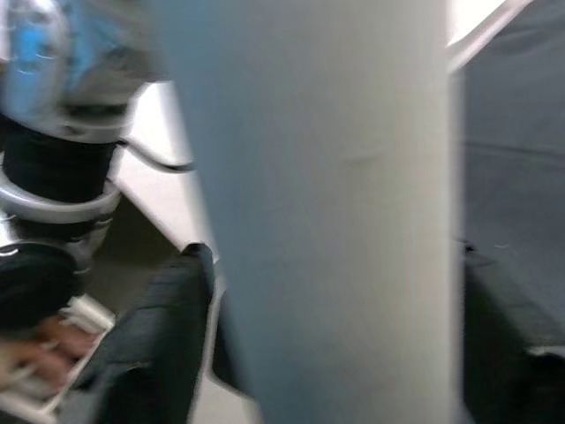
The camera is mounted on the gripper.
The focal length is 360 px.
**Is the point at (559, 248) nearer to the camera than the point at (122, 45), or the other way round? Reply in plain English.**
I'd say the point at (122, 45).

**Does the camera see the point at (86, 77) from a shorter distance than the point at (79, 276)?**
yes

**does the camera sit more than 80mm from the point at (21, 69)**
yes

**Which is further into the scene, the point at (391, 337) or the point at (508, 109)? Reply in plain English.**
The point at (508, 109) is further away.

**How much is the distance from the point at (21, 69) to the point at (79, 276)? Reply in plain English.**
Around 133mm.

